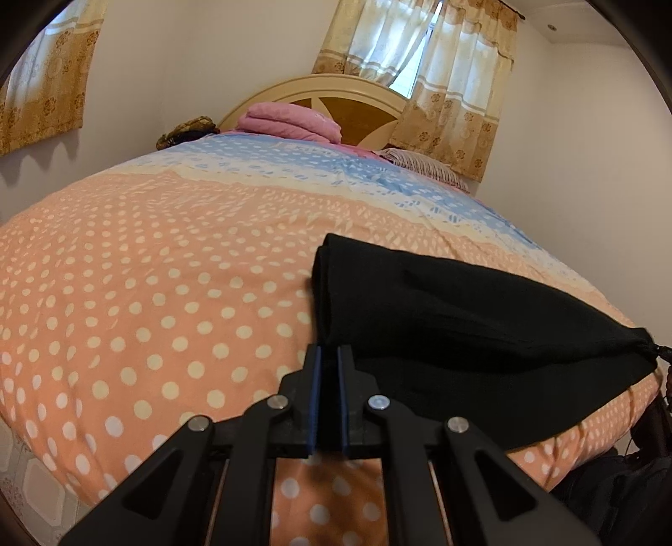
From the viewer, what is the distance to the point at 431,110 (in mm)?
1493

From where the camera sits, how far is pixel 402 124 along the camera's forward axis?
5.165 feet

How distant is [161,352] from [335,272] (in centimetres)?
12.2

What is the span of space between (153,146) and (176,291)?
2.190m

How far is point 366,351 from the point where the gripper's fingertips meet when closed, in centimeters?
2.5

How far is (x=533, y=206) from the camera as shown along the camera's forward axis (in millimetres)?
1848

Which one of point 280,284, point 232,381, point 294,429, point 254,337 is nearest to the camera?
point 294,429

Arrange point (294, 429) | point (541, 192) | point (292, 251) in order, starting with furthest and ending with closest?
point (541, 192) > point (292, 251) > point (294, 429)

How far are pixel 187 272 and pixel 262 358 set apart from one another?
0.092 meters

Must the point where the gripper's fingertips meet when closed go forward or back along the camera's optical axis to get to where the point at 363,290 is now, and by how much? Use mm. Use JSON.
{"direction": "forward", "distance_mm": 36}

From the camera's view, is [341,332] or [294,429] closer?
[294,429]

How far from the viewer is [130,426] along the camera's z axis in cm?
7.8

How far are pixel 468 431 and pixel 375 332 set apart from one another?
3.49 inches

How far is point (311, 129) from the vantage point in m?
1.271

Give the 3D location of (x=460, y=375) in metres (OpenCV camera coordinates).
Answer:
(0.086, 0.056, 0.147)

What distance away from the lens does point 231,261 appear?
0.195m

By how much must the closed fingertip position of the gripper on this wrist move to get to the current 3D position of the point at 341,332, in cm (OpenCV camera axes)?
(0.7, -1.0, 1.3)

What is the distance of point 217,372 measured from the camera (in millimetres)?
119

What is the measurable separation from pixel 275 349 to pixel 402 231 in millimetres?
295

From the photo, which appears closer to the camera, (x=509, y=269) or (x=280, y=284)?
(x=280, y=284)

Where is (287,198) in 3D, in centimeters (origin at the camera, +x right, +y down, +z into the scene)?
(-6.2, -13.3, 35.8)

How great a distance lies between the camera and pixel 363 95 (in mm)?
1483

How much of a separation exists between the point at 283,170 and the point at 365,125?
152.4cm

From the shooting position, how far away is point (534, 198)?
5.902 feet

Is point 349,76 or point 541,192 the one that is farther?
point 541,192

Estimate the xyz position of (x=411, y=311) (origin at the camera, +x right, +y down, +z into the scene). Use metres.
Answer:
(0.050, 0.014, 0.151)

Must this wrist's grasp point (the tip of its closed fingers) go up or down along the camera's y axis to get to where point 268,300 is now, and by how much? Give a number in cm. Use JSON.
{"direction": "up", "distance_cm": 2.7}
